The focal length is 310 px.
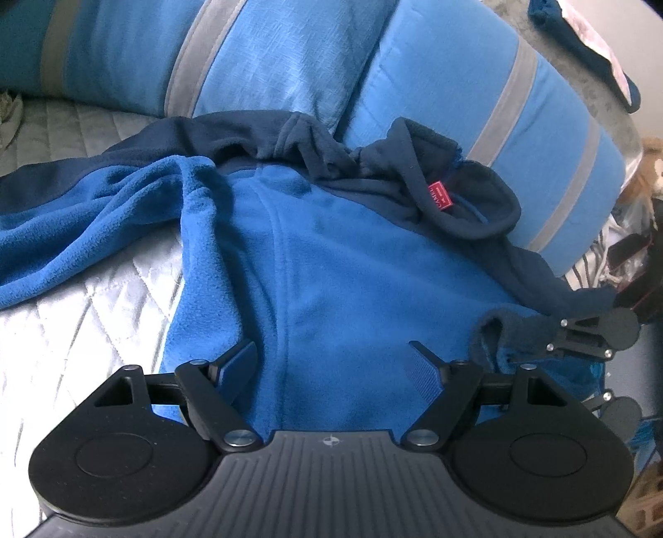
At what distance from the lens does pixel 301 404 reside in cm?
18.0

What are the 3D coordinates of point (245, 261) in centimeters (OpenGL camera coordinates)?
(-6.1, 1.2, -21.5)

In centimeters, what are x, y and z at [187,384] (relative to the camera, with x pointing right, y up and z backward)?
(-4.3, -3.2, -8.2)

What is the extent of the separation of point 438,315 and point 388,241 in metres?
0.096

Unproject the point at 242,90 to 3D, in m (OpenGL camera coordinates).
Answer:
(-0.094, 0.200, -0.276)

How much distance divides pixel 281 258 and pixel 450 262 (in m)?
0.230

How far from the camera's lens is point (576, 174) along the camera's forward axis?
1.258ft

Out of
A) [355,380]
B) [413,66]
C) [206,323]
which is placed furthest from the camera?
[413,66]

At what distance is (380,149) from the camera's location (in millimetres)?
308

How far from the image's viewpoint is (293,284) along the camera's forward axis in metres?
0.229

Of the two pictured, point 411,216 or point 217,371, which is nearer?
point 217,371

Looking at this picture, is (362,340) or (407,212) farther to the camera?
(407,212)

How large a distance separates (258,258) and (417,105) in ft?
0.896

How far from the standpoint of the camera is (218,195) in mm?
222

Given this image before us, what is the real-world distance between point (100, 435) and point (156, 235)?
0.678 ft

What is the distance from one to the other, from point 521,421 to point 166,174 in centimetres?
24.8

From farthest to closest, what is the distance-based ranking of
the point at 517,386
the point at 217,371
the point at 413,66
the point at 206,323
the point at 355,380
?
the point at 413,66 > the point at 355,380 > the point at 206,323 > the point at 217,371 > the point at 517,386

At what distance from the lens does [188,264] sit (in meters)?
0.178

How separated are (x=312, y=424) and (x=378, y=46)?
397mm

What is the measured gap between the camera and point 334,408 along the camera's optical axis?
0.189 meters

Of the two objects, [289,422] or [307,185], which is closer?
[289,422]

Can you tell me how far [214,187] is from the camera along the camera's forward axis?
0.220 metres

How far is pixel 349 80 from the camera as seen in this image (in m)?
0.303
